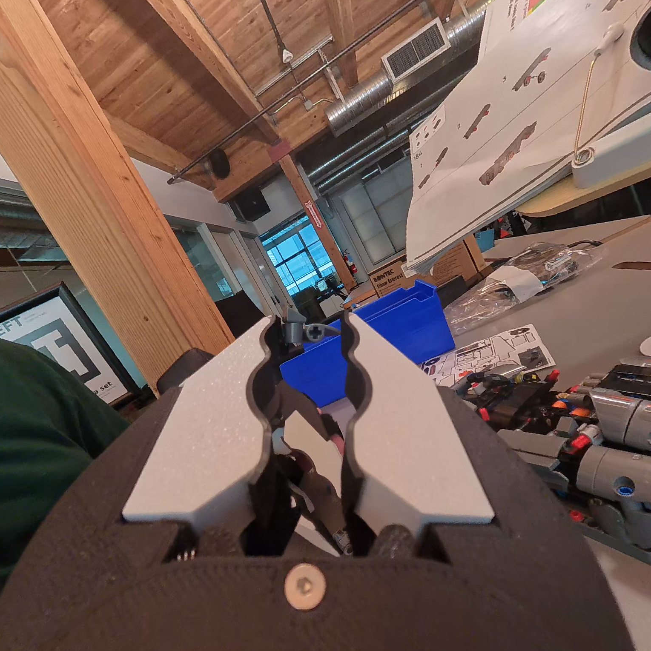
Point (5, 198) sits 224.0 centimeters from the camera.
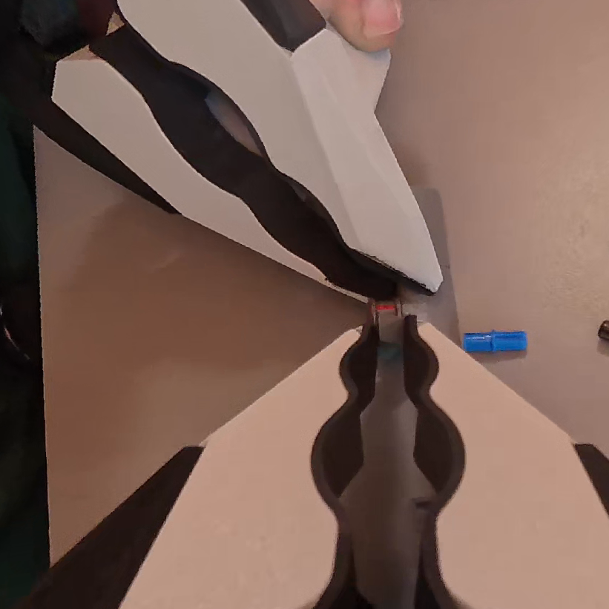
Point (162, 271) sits 21.7 centimeters from the camera.
